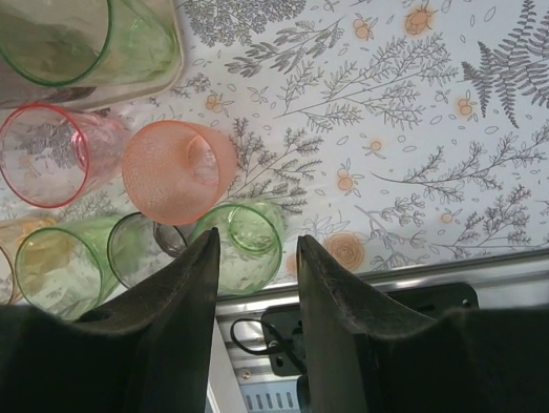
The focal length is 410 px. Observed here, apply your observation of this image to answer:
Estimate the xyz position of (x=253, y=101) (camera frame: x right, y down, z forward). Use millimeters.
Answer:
(-19, -96, 372)

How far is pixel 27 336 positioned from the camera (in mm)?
34

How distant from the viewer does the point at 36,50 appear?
272 mm

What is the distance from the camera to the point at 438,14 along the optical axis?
33.4 cm

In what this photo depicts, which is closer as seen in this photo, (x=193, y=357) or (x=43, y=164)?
(x=193, y=357)

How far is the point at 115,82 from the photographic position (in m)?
0.296

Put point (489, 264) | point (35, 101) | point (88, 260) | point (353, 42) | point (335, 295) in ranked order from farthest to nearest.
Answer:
1. point (88, 260)
2. point (489, 264)
3. point (353, 42)
4. point (35, 101)
5. point (335, 295)

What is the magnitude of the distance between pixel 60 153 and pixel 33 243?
10.9cm

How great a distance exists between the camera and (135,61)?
11.26 inches

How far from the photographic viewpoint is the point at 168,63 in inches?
13.94

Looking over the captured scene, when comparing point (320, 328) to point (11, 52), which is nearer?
point (320, 328)

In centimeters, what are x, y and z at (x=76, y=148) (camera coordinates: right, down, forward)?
(-20.1, -5.8, 40.9)

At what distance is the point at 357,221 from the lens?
38.2cm

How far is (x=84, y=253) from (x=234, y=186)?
0.547ft

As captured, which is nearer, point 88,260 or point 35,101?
point 35,101

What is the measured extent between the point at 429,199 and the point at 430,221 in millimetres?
20

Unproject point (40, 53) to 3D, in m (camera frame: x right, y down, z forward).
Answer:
(-0.163, -0.107, 0.276)

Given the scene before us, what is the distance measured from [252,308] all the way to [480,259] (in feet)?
0.713

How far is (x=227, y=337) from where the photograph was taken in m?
0.429

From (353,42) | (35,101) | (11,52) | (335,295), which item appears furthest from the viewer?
(353,42)

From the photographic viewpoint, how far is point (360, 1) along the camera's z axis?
340 mm

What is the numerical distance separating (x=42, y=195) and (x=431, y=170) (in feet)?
1.099
